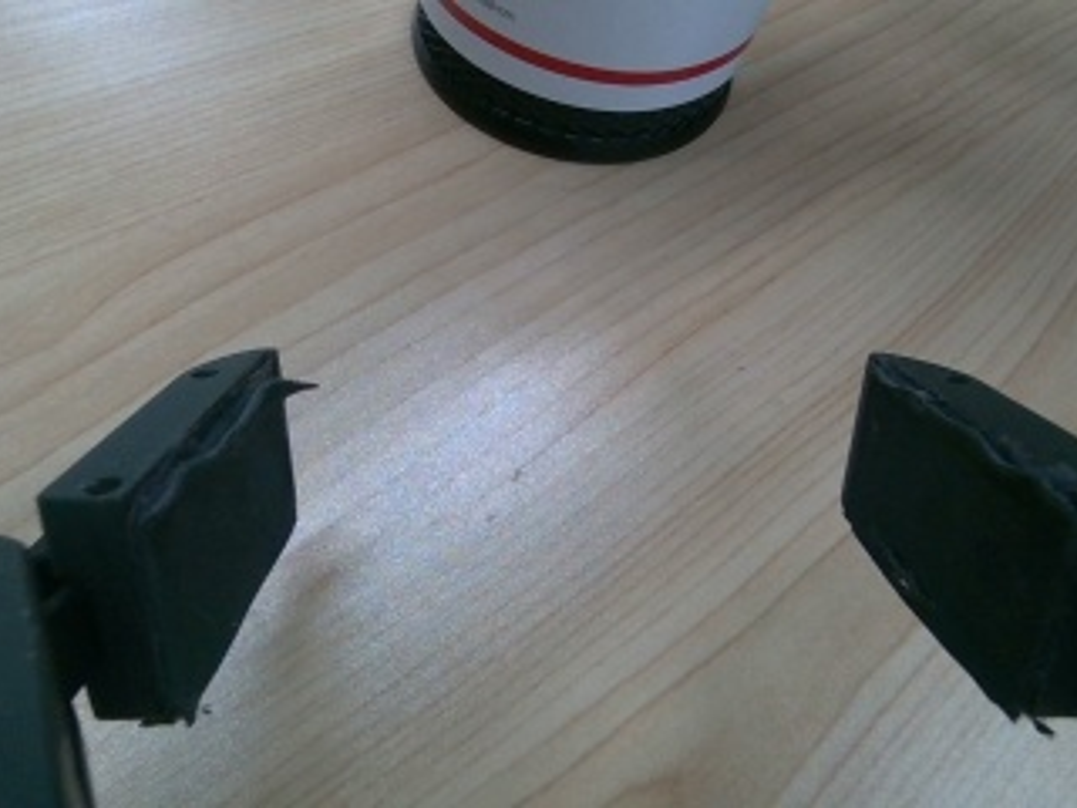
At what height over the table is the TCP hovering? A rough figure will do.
32 mm

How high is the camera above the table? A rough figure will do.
123 mm

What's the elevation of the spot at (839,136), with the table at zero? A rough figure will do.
0 mm

